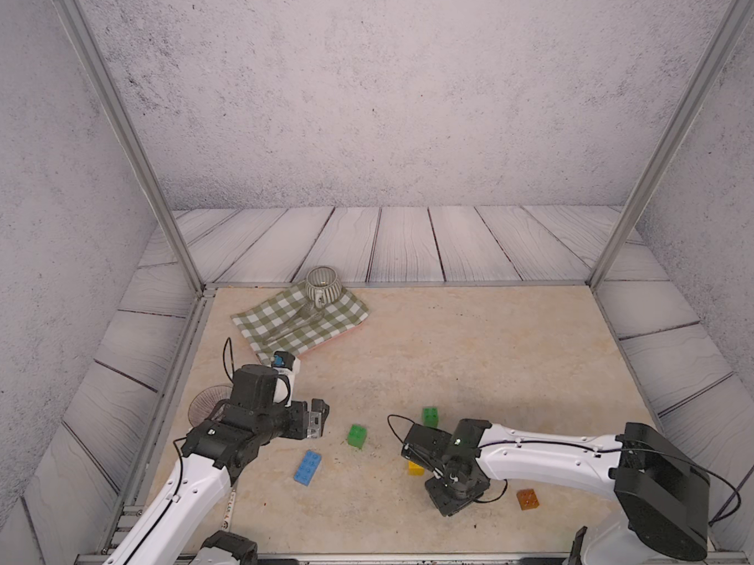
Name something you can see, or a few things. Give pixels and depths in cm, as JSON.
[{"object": "orange lego brick", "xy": [527, 498], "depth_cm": 82.7}, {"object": "green lego brick loose", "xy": [356, 434], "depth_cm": 90.0}, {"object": "striped ceramic cup", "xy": [323, 287], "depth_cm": 113.1}]
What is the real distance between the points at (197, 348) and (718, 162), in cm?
123.3
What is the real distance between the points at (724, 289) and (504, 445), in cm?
60.6
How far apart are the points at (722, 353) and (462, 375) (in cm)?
51.7
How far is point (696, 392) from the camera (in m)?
0.888
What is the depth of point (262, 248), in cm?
117.6
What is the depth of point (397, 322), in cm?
115.0
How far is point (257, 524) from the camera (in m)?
0.821
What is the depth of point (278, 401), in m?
0.723
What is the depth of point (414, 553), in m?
0.781
